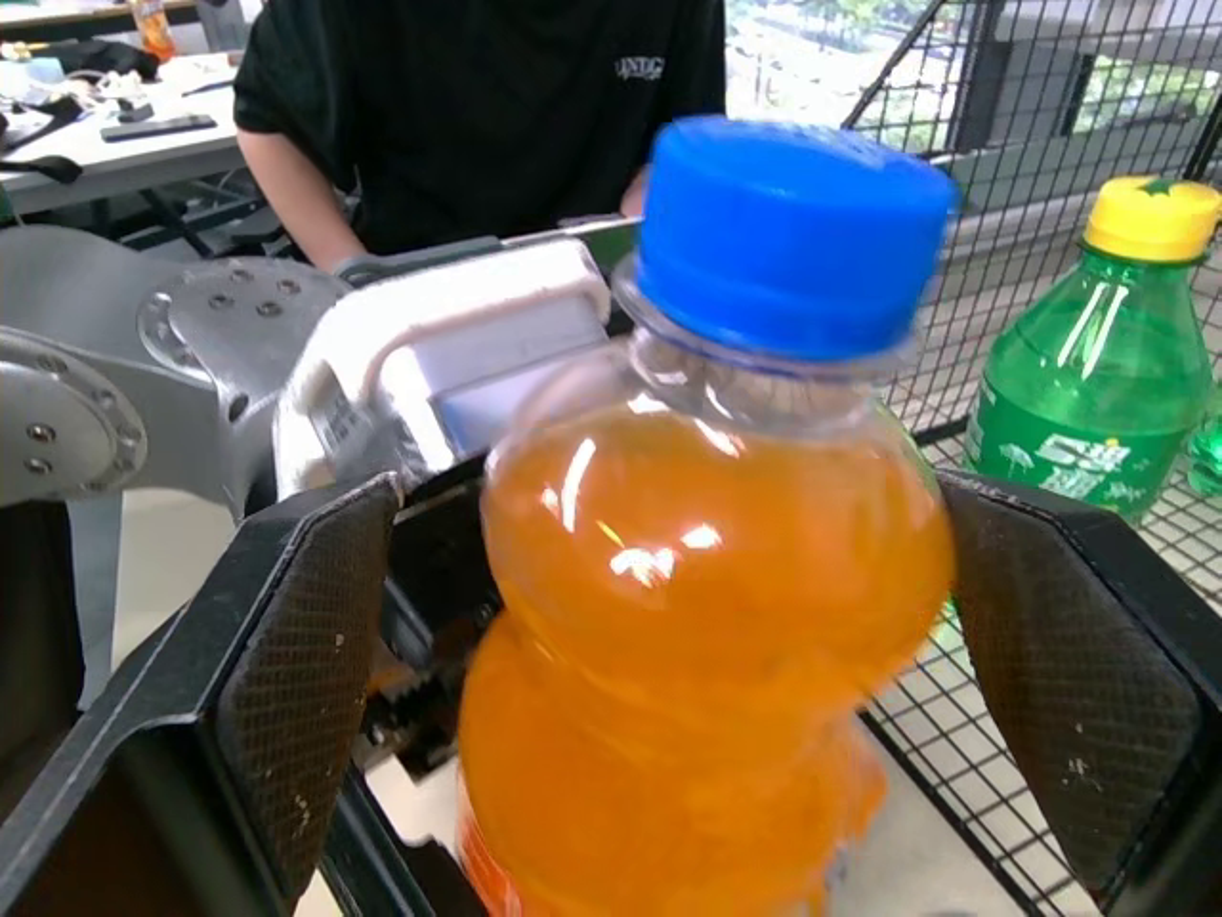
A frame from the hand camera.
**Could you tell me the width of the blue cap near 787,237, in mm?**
27mm

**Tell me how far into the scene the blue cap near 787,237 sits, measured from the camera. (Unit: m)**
0.063m

